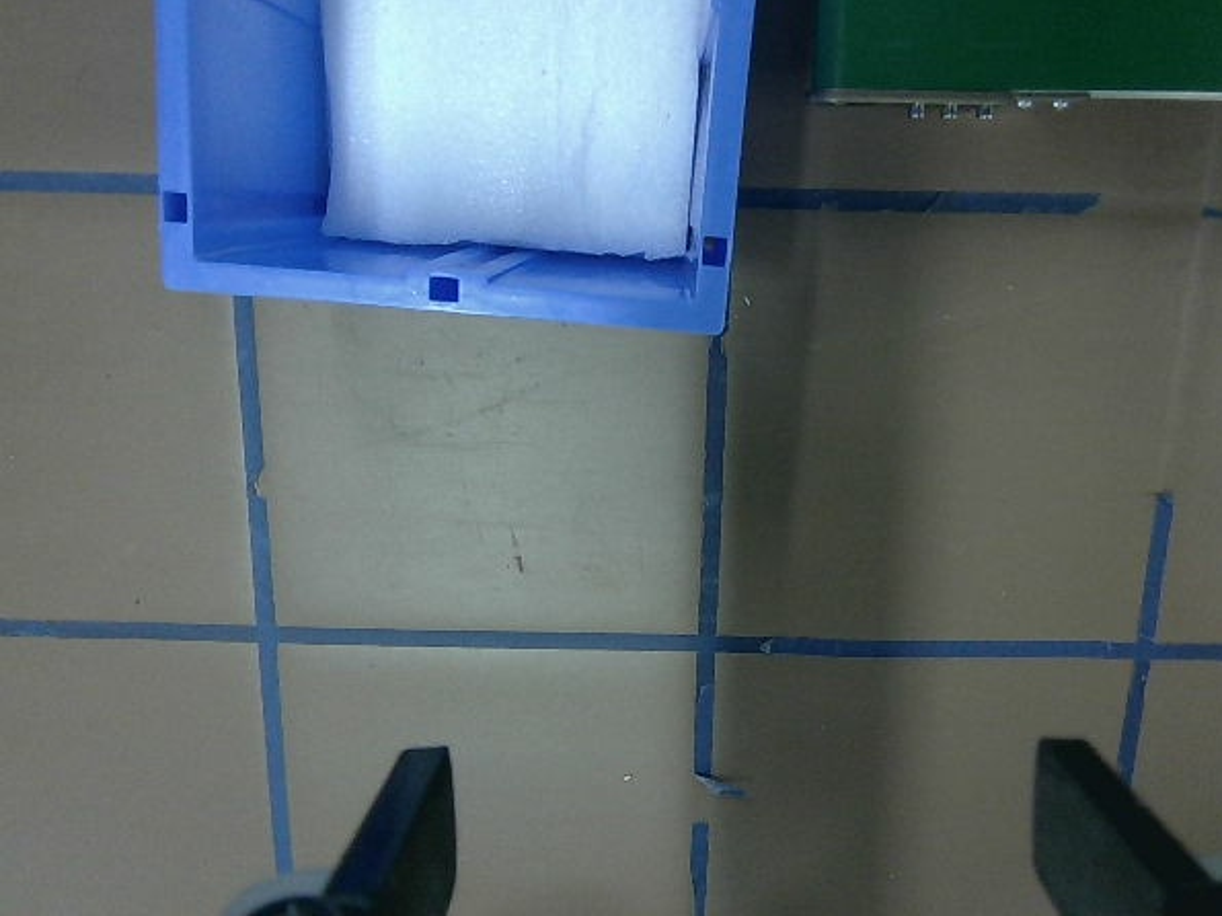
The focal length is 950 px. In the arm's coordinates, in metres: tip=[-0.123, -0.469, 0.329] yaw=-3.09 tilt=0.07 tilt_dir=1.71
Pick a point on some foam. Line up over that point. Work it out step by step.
Foam: pixel (514, 68)
Spot straight below the gripper: (686, 416)
Gap right in the image: about -0.075 m
Gap up in the image: about 0.165 m
Image right, in the arm's axes = (cos(yaw), sin(yaw)) = (cos(-3.09), sin(-3.09)) = (-0.999, -0.052)
Image up, in the arm's axes = (-sin(yaw), cos(yaw)) = (0.052, -0.999)
Move = gap right * image right + gap up * image up = -0.075 * (-0.999, -0.052) + 0.165 * (0.052, -0.999) = (0.084, -0.161) m
Target = tip + move = (-0.123, -0.469) + (0.084, -0.161) = (-0.039, -0.630) m
Length of the move = sqrt(0.084^2 + (-0.161)^2) = 0.182 m
Lined up to begin with (within 0.02 m)? 0.182 >= 0.02, so no
